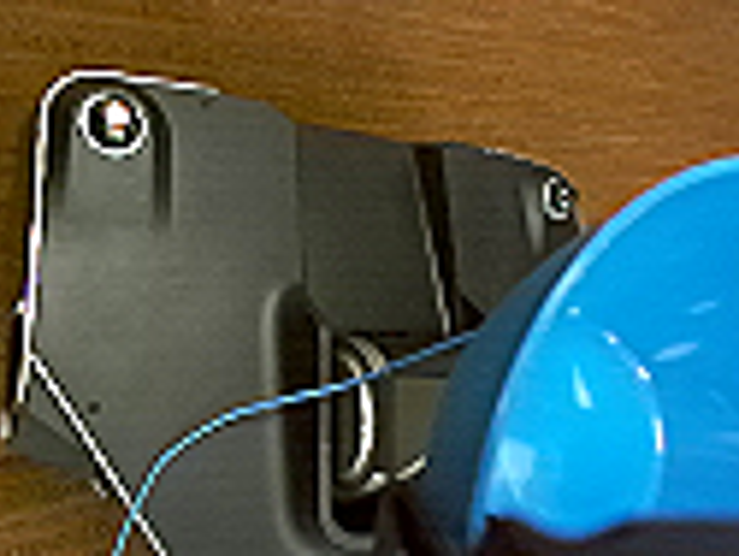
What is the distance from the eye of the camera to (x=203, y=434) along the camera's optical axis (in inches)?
16.25

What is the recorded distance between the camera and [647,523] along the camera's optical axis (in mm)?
85

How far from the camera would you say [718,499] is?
0.576ft

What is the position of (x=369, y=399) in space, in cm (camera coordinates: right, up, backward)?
(-0.1, -9.1, -40.2)

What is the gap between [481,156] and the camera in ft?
2.21

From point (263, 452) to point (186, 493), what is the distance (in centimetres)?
6.6

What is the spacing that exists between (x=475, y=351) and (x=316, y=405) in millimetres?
307

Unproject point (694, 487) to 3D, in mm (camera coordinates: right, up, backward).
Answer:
(103, -67, -179)

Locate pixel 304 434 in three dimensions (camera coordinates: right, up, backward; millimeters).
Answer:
(-53, -127, -432)

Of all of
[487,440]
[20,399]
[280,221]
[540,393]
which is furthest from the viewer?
[280,221]

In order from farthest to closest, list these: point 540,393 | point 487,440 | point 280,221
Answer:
point 280,221, point 540,393, point 487,440

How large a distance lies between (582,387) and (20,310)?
0.39 meters

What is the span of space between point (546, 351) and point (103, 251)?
36.3cm

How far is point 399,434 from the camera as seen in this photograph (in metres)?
0.40

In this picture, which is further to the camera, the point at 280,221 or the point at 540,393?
the point at 280,221

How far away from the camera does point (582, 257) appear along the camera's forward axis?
4.91 inches

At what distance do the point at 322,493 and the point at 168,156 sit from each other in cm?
31.1

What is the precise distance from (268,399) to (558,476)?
30.8 cm

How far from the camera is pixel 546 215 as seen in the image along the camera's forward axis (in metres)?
0.70

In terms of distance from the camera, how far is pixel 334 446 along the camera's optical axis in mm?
422

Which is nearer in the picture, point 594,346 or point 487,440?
point 487,440

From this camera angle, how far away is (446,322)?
1.989 feet
